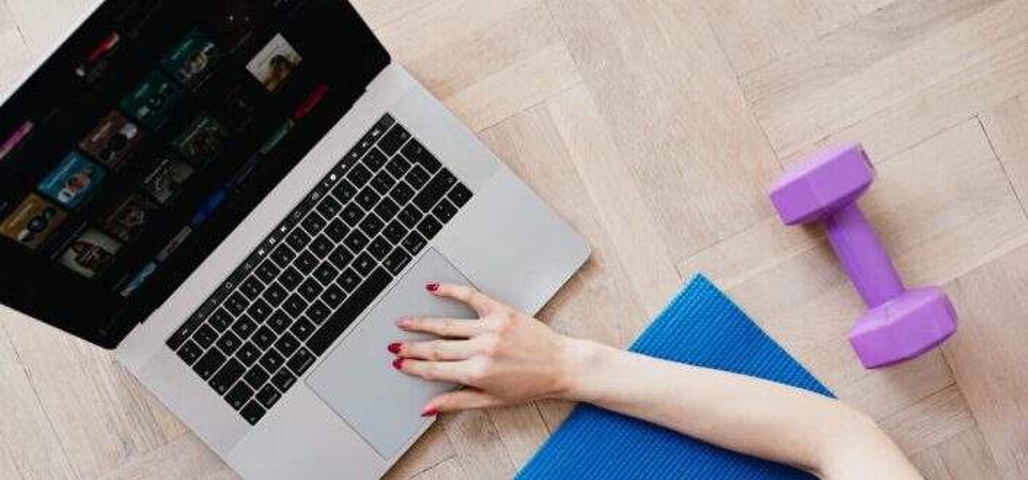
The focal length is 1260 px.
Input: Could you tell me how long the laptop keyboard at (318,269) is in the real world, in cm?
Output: Approximately 26.4 centimeters.
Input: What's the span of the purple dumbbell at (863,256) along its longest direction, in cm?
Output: Approximately 18.6 centimeters.
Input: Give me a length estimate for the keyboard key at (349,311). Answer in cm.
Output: Approximately 9.0 centimeters.
